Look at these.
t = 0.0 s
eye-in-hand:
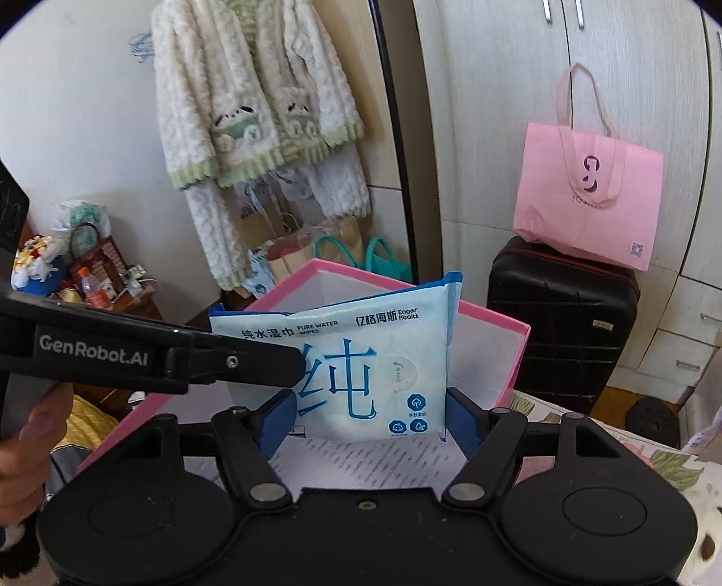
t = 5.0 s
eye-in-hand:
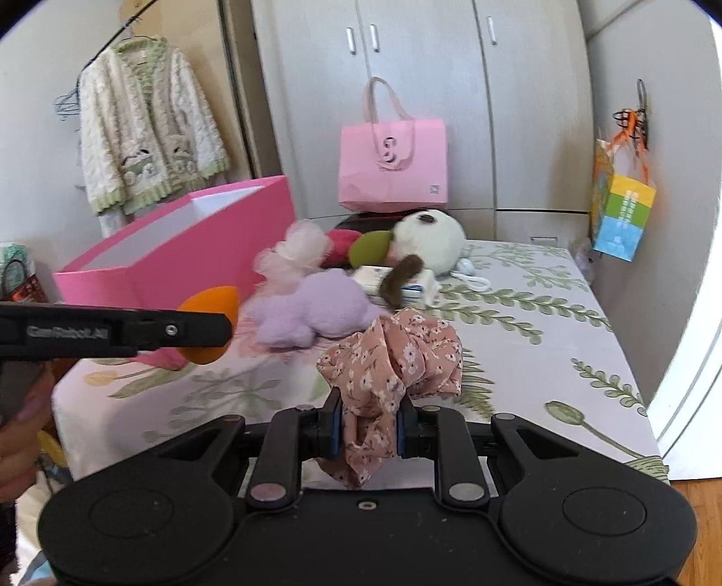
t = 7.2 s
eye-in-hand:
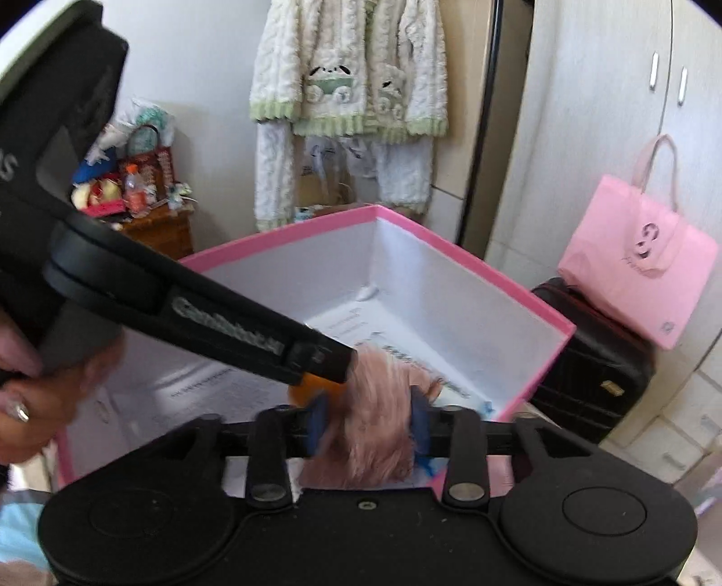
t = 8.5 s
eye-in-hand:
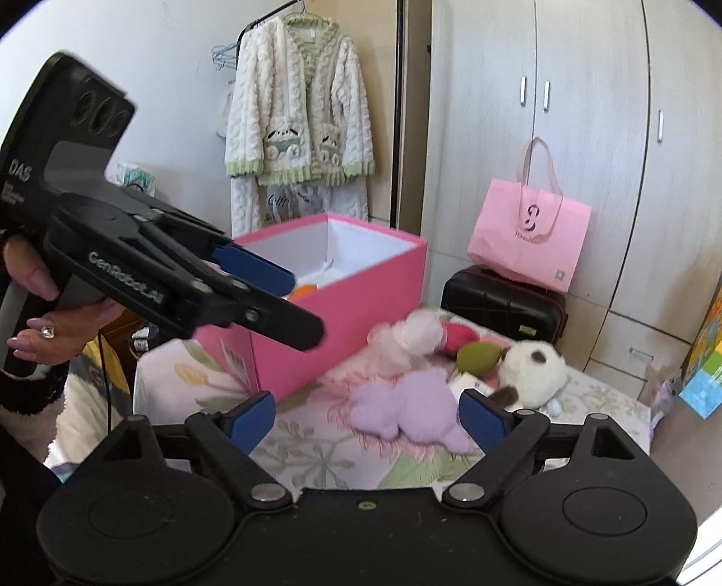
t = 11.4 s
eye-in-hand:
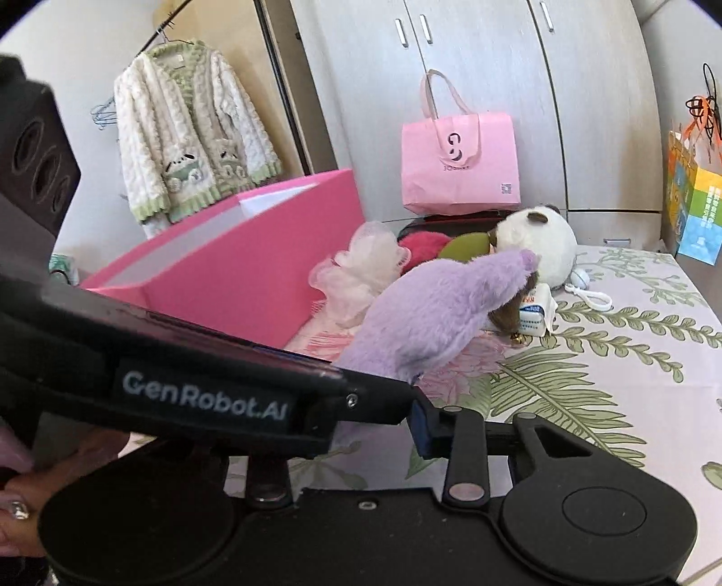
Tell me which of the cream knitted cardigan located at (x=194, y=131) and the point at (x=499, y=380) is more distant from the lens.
cream knitted cardigan located at (x=194, y=131)

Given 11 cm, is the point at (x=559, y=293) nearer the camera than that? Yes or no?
no

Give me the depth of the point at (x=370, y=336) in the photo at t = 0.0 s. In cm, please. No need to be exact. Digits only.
14

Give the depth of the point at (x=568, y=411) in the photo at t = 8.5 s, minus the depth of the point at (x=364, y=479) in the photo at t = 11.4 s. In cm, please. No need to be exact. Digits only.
17

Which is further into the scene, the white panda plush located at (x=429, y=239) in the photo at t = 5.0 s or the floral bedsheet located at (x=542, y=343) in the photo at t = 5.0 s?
white panda plush

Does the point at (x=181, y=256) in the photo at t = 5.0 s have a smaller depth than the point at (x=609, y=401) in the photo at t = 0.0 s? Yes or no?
yes

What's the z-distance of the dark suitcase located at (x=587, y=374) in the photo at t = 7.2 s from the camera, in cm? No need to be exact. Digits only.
59

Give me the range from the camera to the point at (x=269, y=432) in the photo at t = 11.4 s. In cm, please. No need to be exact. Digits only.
6

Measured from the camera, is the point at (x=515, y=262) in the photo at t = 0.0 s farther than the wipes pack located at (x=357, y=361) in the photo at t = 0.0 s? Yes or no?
yes

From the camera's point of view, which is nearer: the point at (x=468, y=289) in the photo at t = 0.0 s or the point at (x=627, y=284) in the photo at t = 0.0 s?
point at (x=627, y=284) in the photo at t = 0.0 s

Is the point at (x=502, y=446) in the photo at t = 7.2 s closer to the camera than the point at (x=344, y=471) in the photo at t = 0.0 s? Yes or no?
yes

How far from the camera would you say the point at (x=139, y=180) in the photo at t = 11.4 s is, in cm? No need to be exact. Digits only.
76

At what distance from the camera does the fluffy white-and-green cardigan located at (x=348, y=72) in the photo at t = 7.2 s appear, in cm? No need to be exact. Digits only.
67

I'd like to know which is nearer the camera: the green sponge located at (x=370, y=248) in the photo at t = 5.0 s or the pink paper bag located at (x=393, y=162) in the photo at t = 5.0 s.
green sponge

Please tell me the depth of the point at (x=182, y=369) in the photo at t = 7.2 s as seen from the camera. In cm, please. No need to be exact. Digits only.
26

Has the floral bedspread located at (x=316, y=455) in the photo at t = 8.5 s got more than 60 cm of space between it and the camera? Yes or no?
no

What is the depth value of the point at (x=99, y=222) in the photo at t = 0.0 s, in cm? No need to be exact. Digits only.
89

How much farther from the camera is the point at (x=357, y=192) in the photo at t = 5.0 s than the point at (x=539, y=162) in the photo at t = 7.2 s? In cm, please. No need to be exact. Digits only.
23

